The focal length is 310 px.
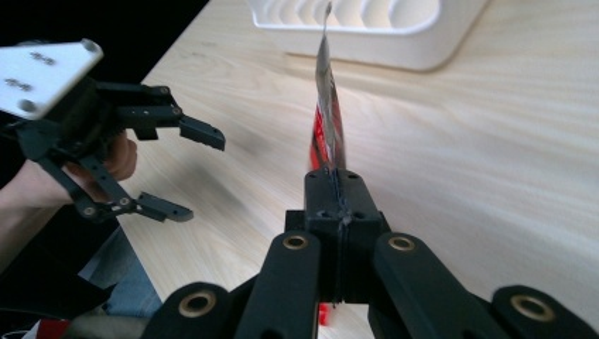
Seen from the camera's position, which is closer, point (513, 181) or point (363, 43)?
point (513, 181)

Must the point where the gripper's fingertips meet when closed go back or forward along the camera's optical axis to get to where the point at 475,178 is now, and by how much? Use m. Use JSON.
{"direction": "forward", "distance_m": 0.081}

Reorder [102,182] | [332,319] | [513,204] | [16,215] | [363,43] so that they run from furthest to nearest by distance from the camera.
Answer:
1. [16,215]
2. [363,43]
3. [102,182]
4. [332,319]
5. [513,204]

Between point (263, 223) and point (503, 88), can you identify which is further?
point (263, 223)

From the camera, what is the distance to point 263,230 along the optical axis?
261 mm

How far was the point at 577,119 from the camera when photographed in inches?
7.06

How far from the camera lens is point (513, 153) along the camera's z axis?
0.19 metres

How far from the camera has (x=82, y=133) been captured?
0.23m

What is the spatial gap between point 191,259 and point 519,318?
0.930 ft

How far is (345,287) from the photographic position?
0.260 ft

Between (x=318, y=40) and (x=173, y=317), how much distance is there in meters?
0.28

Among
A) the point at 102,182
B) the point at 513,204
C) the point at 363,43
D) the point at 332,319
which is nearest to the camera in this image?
the point at 513,204

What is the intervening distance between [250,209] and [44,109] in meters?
0.16

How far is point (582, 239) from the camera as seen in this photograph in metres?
0.15

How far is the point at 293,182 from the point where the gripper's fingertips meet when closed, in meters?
0.16

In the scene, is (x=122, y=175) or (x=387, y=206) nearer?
(x=387, y=206)

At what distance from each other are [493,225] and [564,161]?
0.05m

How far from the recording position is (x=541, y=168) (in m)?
0.18

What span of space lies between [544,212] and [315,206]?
0.506ft

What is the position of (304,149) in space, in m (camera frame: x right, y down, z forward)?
(0.005, -0.019, 0.284)

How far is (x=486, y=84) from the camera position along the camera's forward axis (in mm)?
220

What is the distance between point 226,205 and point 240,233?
1.60 inches

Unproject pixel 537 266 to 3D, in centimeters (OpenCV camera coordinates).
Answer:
(12.2, 5.0, 15.6)

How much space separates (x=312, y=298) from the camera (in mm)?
54

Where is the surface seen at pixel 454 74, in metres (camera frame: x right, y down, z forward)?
(0.121, -0.074, 0.239)

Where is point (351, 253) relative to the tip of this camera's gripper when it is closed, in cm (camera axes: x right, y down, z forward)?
(0.4, 1.5, -3.5)

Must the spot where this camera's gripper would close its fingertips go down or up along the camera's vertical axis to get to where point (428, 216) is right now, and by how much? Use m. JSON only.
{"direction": "down", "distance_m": 0.024}
